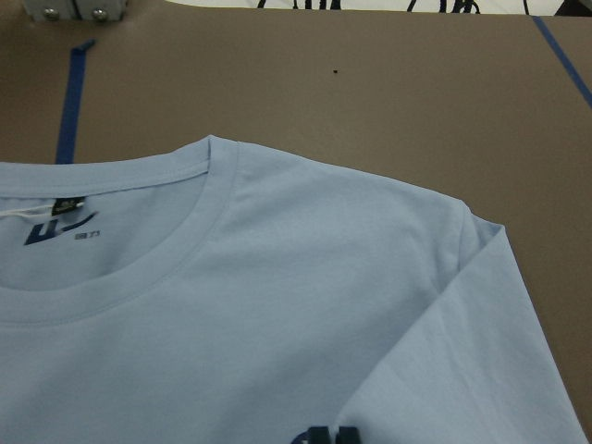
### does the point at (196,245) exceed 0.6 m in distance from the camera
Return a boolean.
False

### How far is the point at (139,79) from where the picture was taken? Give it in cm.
Approximately 32.2 cm.

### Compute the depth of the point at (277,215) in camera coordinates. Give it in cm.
Its depth is about 27.4 cm.

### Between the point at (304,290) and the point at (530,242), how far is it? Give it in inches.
Approximately 6.1 in.

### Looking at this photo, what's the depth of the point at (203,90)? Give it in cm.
It's about 32.3 cm away.

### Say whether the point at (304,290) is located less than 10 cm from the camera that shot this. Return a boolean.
False

